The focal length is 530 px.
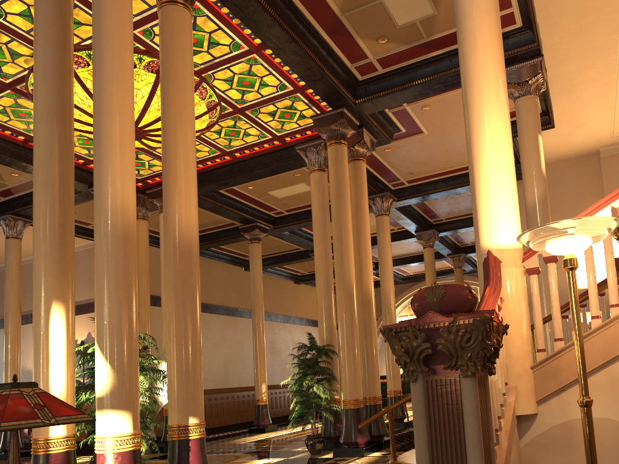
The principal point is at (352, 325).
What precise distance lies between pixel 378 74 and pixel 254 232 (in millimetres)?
7217

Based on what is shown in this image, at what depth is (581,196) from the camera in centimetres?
1296

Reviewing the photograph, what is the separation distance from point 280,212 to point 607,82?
28.7 ft

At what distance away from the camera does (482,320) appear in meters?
2.08

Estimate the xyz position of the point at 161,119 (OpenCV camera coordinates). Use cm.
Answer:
(-202, -217, 551)

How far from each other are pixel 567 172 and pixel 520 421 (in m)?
11.1

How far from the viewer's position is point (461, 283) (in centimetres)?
2064

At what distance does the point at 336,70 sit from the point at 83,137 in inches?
202

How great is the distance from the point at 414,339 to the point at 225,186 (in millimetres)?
10889

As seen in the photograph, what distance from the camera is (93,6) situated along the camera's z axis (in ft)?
15.8

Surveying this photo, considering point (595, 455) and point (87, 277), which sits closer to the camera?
point (595, 455)

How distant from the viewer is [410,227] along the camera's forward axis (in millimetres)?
16536

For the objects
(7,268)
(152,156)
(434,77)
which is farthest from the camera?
(7,268)

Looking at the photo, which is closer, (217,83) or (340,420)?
(217,83)

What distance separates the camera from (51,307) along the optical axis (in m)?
4.84

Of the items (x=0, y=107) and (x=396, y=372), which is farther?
(x=396, y=372)

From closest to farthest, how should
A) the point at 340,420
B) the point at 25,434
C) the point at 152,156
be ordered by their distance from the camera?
the point at 340,420
the point at 152,156
the point at 25,434

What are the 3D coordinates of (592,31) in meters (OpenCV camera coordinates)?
(3.68, -4.56, 8.14)

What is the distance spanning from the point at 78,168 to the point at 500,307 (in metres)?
10.7

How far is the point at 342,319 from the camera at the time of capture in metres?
8.84

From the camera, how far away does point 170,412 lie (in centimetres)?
516

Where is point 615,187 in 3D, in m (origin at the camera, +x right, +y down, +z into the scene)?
(6.22, -3.27, 12.43)

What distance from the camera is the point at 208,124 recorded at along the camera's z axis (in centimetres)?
940
